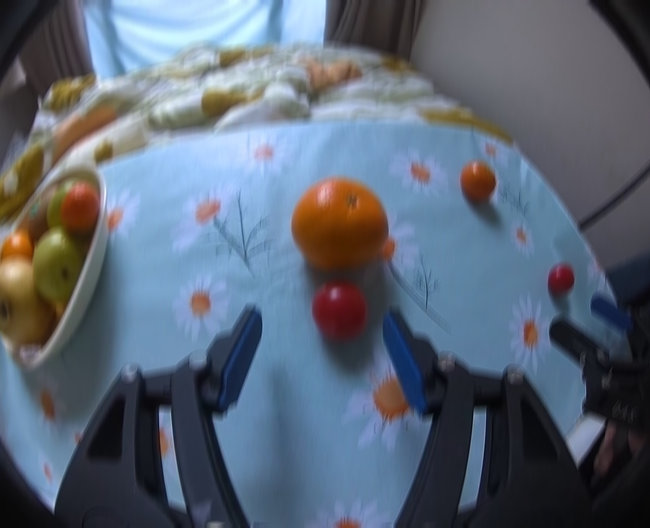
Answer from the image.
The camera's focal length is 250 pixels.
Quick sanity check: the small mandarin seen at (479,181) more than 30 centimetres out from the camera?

No

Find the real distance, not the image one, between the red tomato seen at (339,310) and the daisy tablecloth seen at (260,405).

Approximately 7.1 centimetres.

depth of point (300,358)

Close to 13.3 centimetres.

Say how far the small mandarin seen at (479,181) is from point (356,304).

Looks like 16.5 centimetres.

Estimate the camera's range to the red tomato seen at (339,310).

I'd say 12.5 centimetres.

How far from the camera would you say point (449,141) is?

25.7 centimetres.

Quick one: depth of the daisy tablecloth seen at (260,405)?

It's roughly 11.7 centimetres from the lens.

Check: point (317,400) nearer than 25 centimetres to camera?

Yes

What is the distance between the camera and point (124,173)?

I'd say 19.2 centimetres.

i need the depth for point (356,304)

About 12.8 centimetres.

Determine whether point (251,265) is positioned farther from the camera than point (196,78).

No

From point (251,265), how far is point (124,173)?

18.6 centimetres or so.

